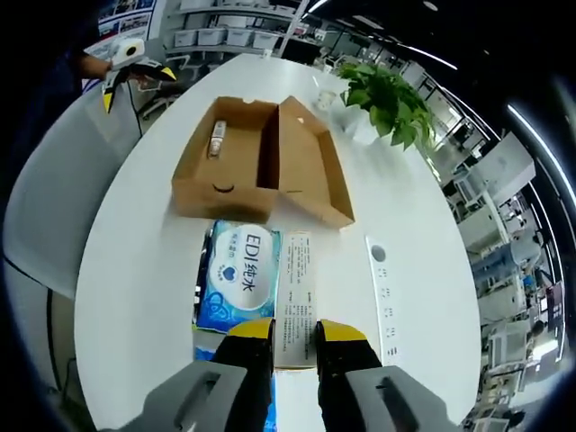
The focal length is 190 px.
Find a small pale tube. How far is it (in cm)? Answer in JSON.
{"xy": [216, 138], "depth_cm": 34.9}
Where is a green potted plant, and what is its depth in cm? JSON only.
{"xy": [388, 99], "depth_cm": 41.5}
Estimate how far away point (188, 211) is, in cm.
27.1
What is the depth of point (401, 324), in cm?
32.2
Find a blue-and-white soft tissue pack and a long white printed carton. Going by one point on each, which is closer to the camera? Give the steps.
Blue-and-white soft tissue pack: at (238, 274), depth ≈ 20.6 cm
Long white printed carton: at (294, 292), depth ≈ 12.7 cm
Depths: 12.7 < 20.6
Closer to the camera: long white printed carton
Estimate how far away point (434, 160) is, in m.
3.647
